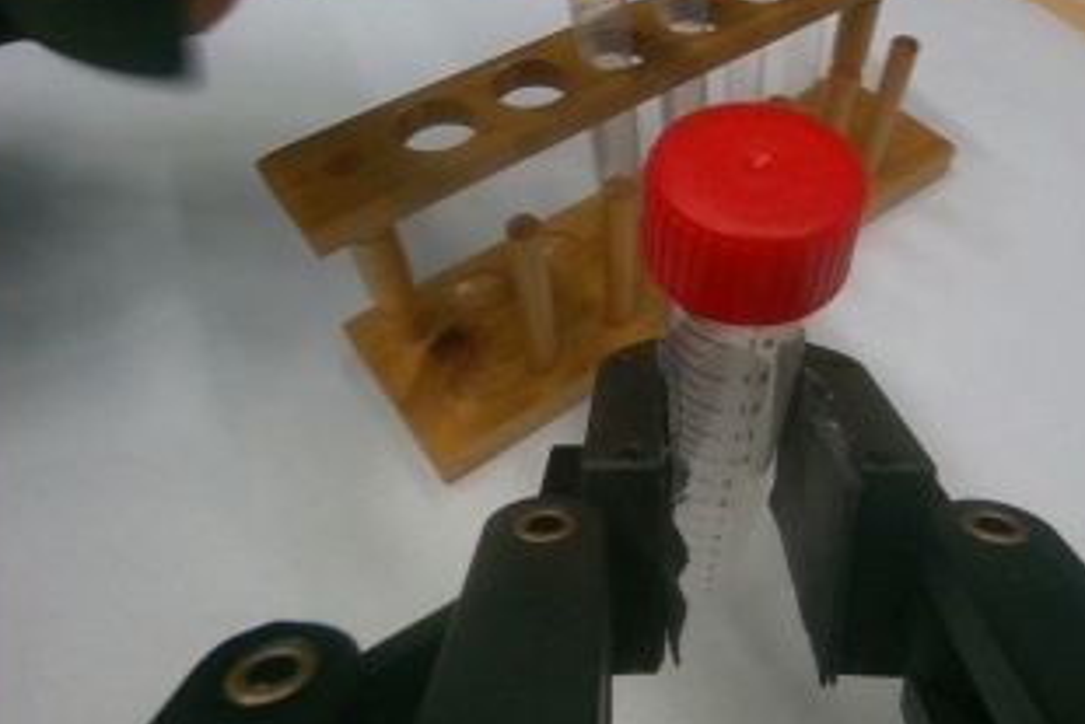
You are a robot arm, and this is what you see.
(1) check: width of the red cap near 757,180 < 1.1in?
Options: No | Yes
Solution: Yes
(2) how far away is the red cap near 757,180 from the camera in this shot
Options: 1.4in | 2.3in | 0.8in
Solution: 2.3in
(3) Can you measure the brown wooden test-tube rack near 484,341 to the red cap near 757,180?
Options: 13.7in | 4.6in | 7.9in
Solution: 7.9in
